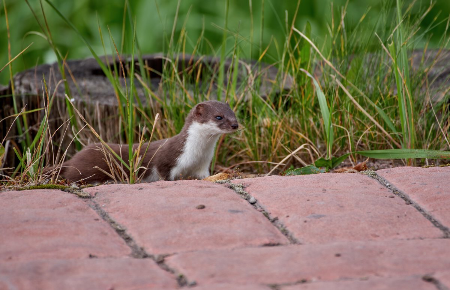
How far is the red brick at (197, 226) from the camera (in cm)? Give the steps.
Edge pixels: (87, 189), (287, 243)
True size ≈ 15.4 cm
Apparent size = √((287 - 87)² + (243 - 189)²) = 207 px
Focal length ≈ 6160 px
Distance from the camera = focal length × true size / apparent size = 6160 × 15.4 / 207 = 458.3 cm
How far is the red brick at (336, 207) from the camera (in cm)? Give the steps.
Edge pixels: (232, 181), (442, 236)
True size ≈ 16.2 cm
Apparent size = √((442 - 232)² + (236 - 181)²) = 217 px
Distance from the camera = focal length × true size / apparent size = 6160 × 16.2 / 217 = 459.9 cm
